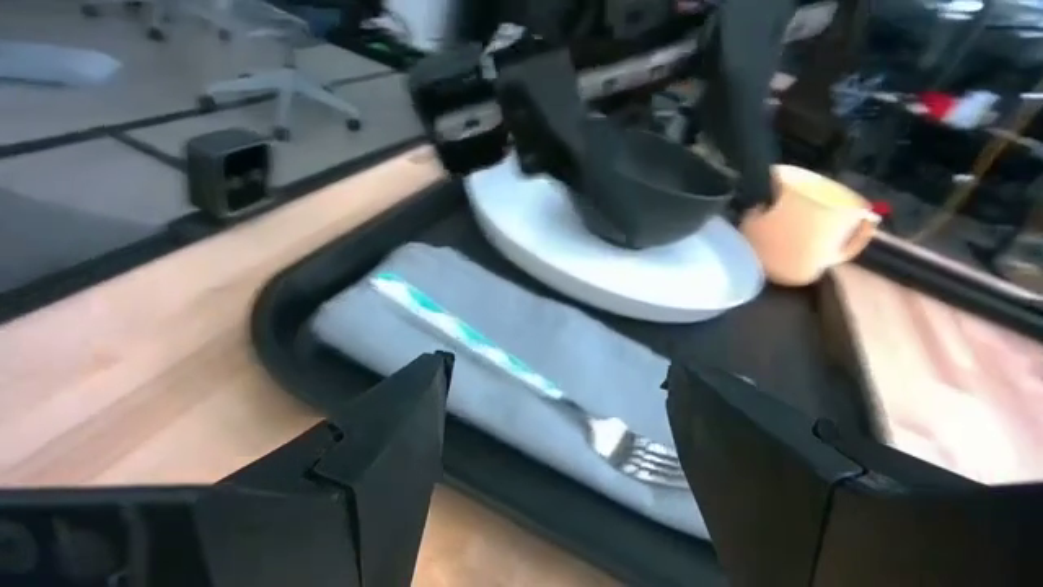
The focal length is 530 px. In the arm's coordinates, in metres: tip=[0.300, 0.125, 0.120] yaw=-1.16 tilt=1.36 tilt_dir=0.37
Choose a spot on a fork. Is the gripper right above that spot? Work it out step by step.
Fork: pixel (611, 432)
Spot straight below the gripper: below the picture
Gap right in the picture ≈ 0.066 m
Gap up in the picture ≈ 0.106 m
Picture right, in the arm's axes = (cos(yaw), sin(yaw)) = (cos(-1.16), sin(-1.16)) = (0.399, -0.917)
Picture up, in the arm's axes = (-sin(yaw), cos(yaw)) = (0.917, 0.399)
Move = gap right × picture right + gap up × picture up = 0.066 × (0.399, -0.917) + 0.106 × (0.917, 0.399) = (0.124, -0.018) m
Target = tip + move = (0.300, 0.125) + (0.124, -0.018) = (0.424, 0.107) m
Distance to move = √(0.124² + (-0.018)²) = 0.125 m
Lined up (within 0.02 m)? 0.125 ≥ 0.02, so no
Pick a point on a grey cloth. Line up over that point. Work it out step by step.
Grey cloth: pixel (484, 372)
Spot straight below the gripper: below the picture
Gap right in the picture ≈ -0.003 m
Gap up in the picture ≈ 0.124 m
Picture right, in the arm's axes = (cos(yaw), sin(yaw)) = (cos(-1.16), sin(-1.16)) = (0.399, -0.917)
Picture up, in the arm's axes = (-sin(yaw), cos(yaw)) = (0.917, 0.399)
Move = gap right × picture right + gap up × picture up = -0.003 × (0.399, -0.917) + 0.124 × (0.917, 0.399) = (0.113, 0.052) m
Target = tip + move = (0.300, 0.125) + (0.113, 0.052) = (0.413, 0.177) m
Distance to move = √(0.113² + 0.052²) = 0.124 m
Already lined up (within 0.02 m)? 0.124 ≥ 0.02, so no
